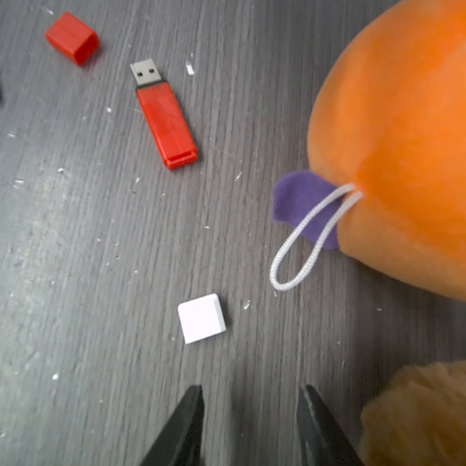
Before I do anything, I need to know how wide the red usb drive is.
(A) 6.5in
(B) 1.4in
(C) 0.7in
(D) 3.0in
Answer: C
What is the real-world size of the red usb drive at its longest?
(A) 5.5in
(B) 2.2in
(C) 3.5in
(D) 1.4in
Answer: B
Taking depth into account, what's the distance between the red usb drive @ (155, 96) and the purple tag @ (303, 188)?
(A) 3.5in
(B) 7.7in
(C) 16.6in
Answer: A
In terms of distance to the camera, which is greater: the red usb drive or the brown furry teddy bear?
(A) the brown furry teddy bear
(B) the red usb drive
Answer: B
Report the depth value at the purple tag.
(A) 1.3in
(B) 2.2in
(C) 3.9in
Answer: C
